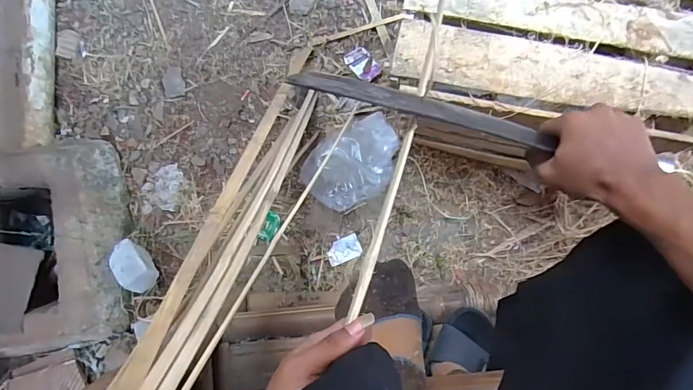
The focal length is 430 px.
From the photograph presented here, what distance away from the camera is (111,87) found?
4.201 ft

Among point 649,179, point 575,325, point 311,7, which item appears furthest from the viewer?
point 311,7

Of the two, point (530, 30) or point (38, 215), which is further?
point (38, 215)

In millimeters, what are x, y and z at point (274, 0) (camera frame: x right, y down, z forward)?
(-204, -555, 1234)

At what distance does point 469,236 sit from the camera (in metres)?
1.10

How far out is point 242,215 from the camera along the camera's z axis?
773 mm

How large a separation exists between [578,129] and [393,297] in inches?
9.60

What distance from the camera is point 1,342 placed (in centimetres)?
116.4

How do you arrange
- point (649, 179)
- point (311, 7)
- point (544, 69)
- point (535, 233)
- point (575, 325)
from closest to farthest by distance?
point (649, 179)
point (575, 325)
point (544, 69)
point (535, 233)
point (311, 7)

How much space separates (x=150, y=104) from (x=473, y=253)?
99.6cm

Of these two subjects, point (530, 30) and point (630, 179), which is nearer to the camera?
point (630, 179)

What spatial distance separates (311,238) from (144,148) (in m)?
0.56

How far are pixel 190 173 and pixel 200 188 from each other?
55mm

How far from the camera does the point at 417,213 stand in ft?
3.67

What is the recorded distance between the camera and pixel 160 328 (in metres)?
0.54

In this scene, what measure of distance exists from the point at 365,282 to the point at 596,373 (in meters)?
0.21

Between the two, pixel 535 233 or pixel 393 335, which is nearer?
pixel 393 335

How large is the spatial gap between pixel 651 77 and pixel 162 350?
824 millimetres

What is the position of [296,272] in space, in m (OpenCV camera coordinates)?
(-0.129, 0.200, 1.121)

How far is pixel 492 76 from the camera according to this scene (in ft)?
2.34

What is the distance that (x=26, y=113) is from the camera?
1.20m

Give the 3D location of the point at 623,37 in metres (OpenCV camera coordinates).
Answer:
(0.452, -0.257, 0.707)

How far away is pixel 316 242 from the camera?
114.8 centimetres
